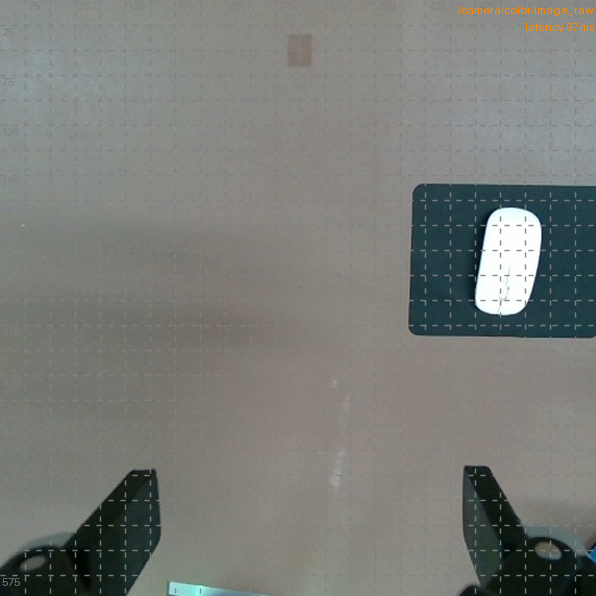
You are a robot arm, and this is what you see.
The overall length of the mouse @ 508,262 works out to 0.11 metres.
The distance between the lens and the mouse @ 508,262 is 0.54 metres.
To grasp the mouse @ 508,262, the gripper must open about 0.06 metres.
